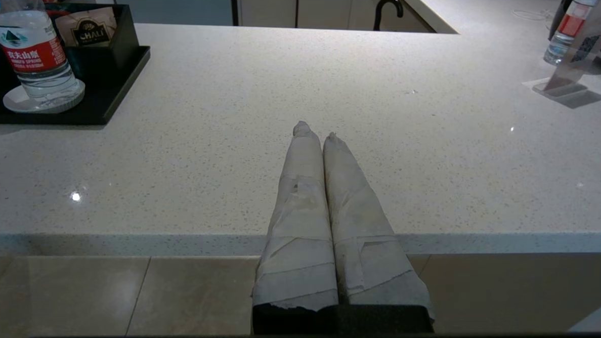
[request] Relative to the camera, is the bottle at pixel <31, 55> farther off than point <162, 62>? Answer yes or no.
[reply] No
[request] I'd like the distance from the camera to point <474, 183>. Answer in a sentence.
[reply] The image puts point <474, 183> at a depth of 16.0 in.
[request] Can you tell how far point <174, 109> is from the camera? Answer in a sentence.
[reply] From the look of it, point <174, 109> is 19.1 in from the camera.
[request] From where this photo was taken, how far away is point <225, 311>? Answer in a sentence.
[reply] Relative to the camera, point <225, 311> sits at a depth of 44.8 in.
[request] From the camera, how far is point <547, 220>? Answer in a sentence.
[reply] Seen from the camera, point <547, 220> lies at a depth of 14.6 in.
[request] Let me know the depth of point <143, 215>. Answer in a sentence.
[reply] Point <143, 215> appears at a camera distance of 13.3 in.
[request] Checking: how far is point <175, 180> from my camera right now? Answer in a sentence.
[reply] Point <175, 180> sits 14.9 in from the camera.
